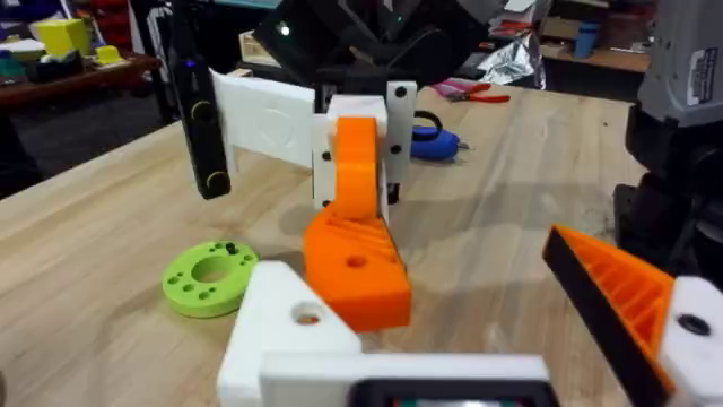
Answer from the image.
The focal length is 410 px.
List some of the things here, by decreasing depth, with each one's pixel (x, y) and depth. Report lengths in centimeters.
1. blue cup: [585, 40], 168.8 cm
2. yellow box: [60, 37], 133.3 cm
3. red pliers: [469, 94], 84.8 cm
4. blue screwdriver: [444, 146], 58.6 cm
5. green plastic ring: [209, 279], 39.6 cm

